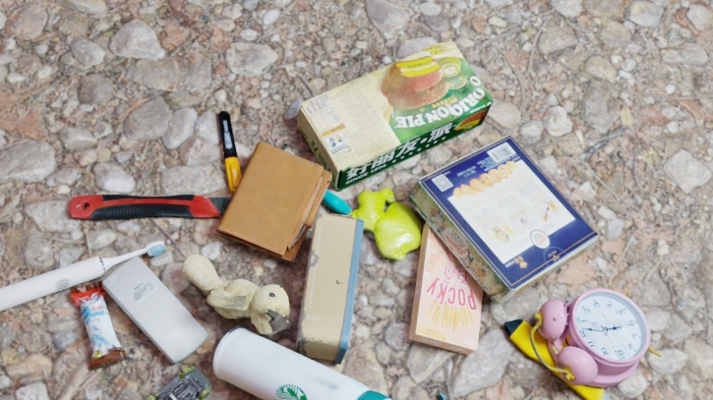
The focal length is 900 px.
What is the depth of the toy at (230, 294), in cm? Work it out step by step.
Edges: (182, 272), (289, 314)
Actual size: about 13.6 cm
Size in the image = sqrt((289 - 182)^2 + (314 - 272)^2) = 115 px
Depth = focal length * actual size / size in the image = 900 * 13.6 / 115 = 106.4 cm
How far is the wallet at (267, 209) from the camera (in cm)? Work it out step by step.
Edges: (297, 155), (257, 249)
Actual size: about 12.8 cm
Size in the image = sqrt((297 - 257)^2 + (249 - 155)^2) = 102 px
Depth = focal length * actual size / size in the image = 900 * 12.8 / 102 = 112.9 cm
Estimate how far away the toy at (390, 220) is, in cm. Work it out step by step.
Edges: (362, 191), (408, 252)
Actual size: about 9.9 cm
Size in the image = sqrt((408 - 362)^2 + (252 - 191)^2) = 76 px
Depth = focal length * actual size / size in the image = 900 * 9.9 / 76 = 117.2 cm
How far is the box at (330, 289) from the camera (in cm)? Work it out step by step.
Edges: (339, 214), (321, 361)
Actual size: about 17.8 cm
Size in the image = sqrt((339 - 321)^2 + (361 - 214)^2) = 148 px
Depth = focal length * actual size / size in the image = 900 * 17.8 / 148 = 108.2 cm
